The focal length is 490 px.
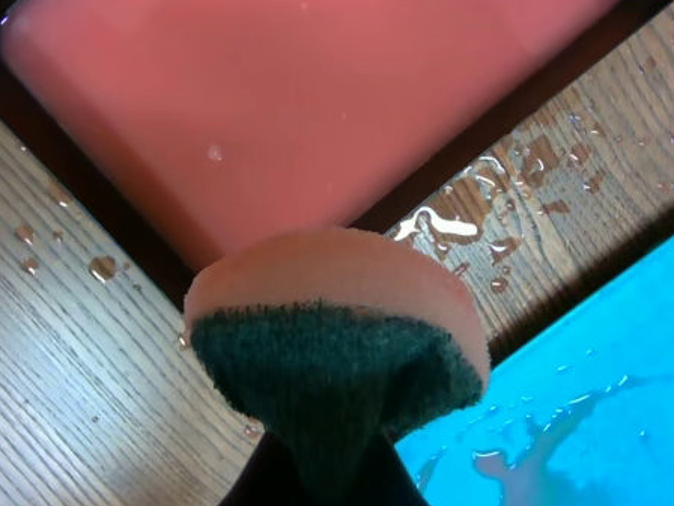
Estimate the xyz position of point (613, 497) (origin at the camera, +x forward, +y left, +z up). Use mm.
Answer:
(298, -167, -148)

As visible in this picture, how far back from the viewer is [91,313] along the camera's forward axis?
247 mm

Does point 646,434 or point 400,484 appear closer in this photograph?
point 400,484

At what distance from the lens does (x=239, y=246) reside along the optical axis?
241mm

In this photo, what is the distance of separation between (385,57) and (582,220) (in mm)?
136

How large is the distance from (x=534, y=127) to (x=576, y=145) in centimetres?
2.5

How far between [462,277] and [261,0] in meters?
0.17

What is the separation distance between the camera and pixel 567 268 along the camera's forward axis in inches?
10.57

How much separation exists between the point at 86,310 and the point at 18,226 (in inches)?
2.07

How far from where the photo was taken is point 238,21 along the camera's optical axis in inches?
8.70

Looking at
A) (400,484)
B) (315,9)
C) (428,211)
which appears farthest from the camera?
(428,211)

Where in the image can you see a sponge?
(339, 356)

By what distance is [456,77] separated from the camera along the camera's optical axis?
23.6cm

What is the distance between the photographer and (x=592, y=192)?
0.26 meters

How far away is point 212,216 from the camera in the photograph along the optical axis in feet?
0.78

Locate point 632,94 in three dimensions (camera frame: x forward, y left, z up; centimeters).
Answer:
(25.3, -15.2, 8.2)

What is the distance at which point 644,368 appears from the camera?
0.928ft

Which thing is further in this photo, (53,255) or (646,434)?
(646,434)
